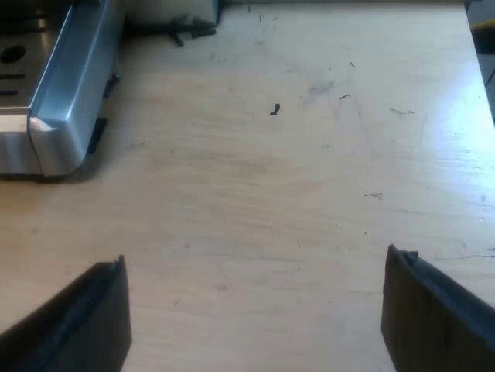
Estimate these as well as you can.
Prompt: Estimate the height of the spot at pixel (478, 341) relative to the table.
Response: About 19.8 centimetres

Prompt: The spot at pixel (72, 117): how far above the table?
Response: About 5.2 centimetres

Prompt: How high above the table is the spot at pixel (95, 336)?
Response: About 18.9 centimetres

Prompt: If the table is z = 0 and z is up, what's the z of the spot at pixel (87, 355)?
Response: About 19.1 centimetres

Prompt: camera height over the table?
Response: About 27.6 centimetres

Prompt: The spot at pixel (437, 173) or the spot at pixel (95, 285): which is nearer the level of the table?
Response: The spot at pixel (437, 173)

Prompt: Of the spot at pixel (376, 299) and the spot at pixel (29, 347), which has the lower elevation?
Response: The spot at pixel (376, 299)

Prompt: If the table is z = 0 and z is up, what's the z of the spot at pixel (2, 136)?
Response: About 5.2 centimetres

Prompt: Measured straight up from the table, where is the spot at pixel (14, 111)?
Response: About 6.1 centimetres

